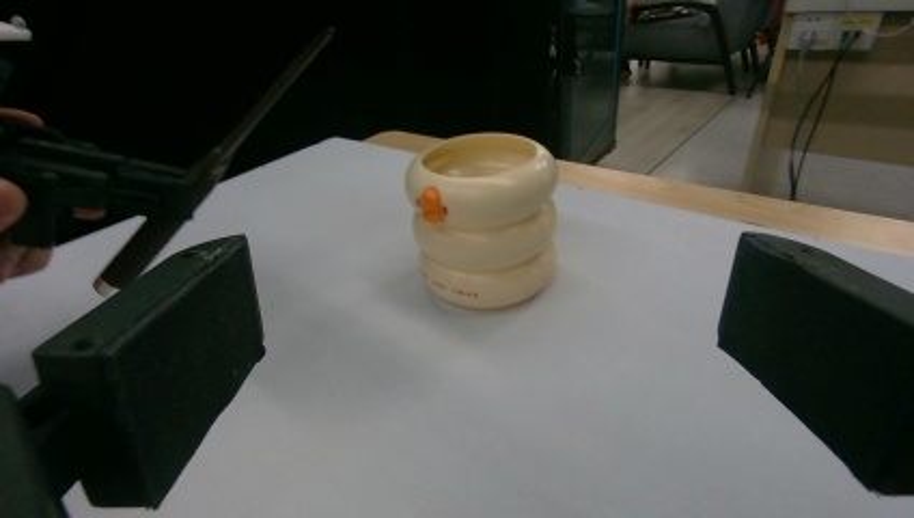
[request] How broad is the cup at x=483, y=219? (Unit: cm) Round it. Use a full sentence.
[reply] In reality, the cup at x=483, y=219 is 10 cm wide.
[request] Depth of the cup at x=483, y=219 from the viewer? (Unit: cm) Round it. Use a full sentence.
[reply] From the viewpoint of this photo, the cup at x=483, y=219 is 29 cm away.
